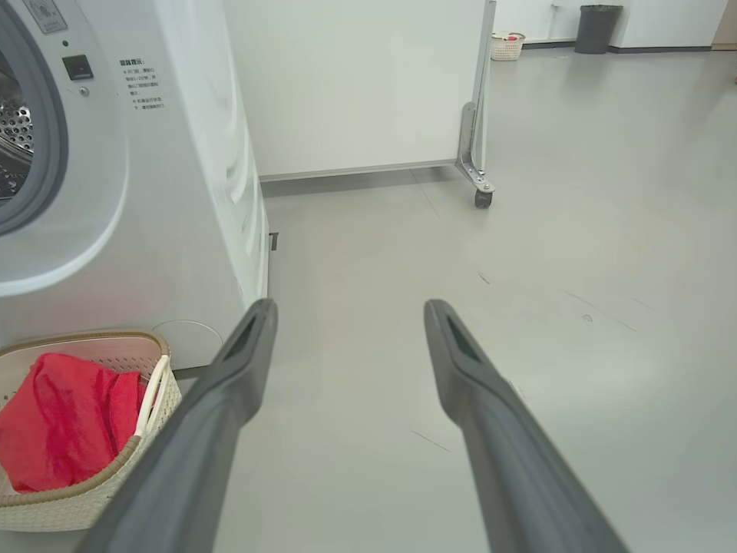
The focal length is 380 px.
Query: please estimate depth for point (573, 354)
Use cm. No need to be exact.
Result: Approximately 68 cm.
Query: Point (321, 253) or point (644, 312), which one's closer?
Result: Point (644, 312) is nearer.
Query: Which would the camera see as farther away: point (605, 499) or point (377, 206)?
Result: Probably point (377, 206).
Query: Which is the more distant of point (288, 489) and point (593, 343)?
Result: It would be point (593, 343).
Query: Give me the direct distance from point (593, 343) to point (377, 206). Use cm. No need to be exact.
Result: roughly 65 cm
